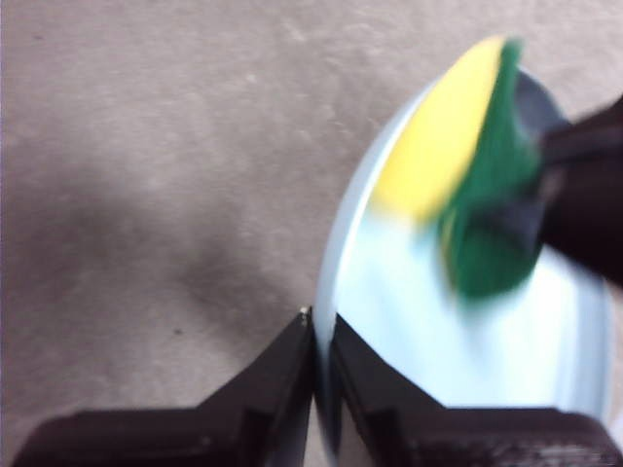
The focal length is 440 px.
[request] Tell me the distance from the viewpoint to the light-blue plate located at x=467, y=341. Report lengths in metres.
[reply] 0.178
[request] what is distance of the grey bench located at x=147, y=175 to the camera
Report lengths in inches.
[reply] 12.4
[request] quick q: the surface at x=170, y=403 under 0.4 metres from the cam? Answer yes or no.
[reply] yes
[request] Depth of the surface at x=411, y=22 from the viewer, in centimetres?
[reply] 48.3
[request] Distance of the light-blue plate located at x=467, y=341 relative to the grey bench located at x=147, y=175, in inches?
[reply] 9.5
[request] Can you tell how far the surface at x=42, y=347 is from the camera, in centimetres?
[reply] 25.3
